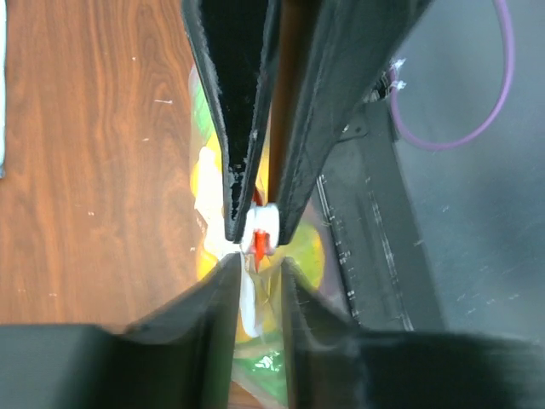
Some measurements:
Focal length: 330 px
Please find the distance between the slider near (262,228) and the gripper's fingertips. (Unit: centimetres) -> 5.7
